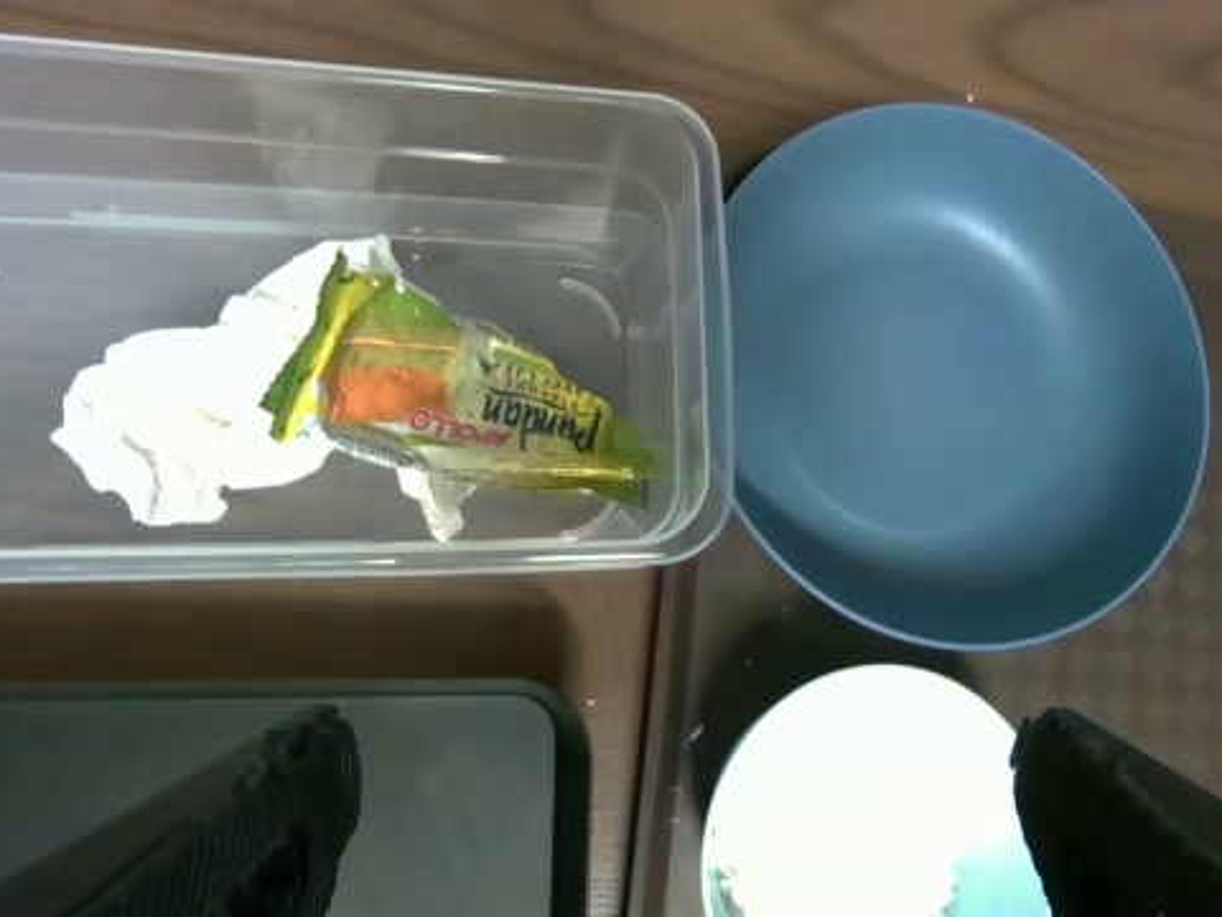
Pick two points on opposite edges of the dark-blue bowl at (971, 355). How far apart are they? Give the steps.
True span ≈ 20.1 cm
Edges: (961, 108), (979, 648)
Span in pixels = √((979 − 961)² + (648 − 108)²) = 540 px
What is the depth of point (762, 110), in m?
0.36
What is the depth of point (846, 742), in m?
0.30
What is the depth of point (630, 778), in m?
0.30
